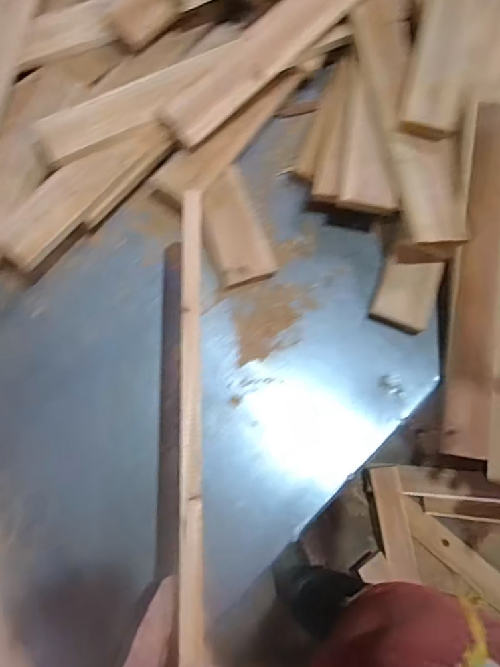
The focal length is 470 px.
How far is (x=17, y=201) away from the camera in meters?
0.636

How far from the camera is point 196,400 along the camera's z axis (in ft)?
1.519

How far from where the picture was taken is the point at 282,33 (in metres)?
0.655

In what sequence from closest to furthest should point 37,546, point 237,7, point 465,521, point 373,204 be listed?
point 37,546, point 373,204, point 237,7, point 465,521

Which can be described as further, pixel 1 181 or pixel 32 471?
pixel 1 181

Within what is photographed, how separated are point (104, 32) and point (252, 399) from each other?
0.593 m

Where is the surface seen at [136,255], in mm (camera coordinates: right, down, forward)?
(-157, -109, 643)

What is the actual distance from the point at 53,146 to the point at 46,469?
421mm

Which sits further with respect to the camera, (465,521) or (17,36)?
(465,521)

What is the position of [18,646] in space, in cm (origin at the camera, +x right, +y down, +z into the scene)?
(-24.0, 32.1, 50.0)

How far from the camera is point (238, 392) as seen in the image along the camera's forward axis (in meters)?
0.608

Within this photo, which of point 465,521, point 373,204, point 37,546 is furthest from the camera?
point 465,521

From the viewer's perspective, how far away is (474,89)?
64.4cm

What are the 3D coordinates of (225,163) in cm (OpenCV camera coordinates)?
(-3.7, -24.8, 67.1)

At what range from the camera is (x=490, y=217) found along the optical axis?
58.8 centimetres

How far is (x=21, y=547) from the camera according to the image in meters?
0.541

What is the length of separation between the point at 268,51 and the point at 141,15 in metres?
0.216

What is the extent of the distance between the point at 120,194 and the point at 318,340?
13.18 inches

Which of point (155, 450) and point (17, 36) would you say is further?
point (17, 36)

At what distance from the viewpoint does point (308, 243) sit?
0.657m

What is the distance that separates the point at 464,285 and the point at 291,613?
891 mm

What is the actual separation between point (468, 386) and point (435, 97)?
389mm

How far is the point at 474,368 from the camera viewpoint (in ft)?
2.018
